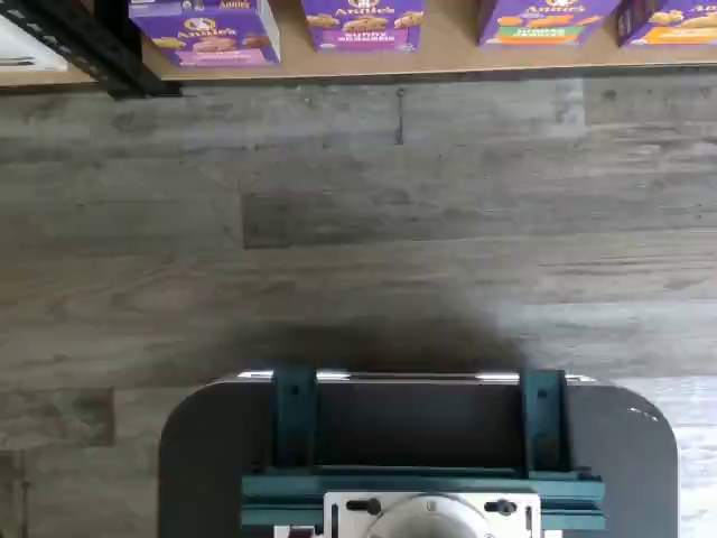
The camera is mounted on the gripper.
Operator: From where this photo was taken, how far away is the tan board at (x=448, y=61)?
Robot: Approximately 92.1 centimeters.
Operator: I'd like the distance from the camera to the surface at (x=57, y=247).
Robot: 100.1 centimeters.
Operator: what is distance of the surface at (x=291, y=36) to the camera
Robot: Approximately 92.3 centimeters.
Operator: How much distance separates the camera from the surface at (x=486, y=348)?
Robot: It's roughly 98.1 centimeters from the lens.
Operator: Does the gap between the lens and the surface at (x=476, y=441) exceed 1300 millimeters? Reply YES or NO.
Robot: NO
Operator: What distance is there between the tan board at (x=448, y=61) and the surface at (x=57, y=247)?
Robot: That's roughly 62.4 centimeters.
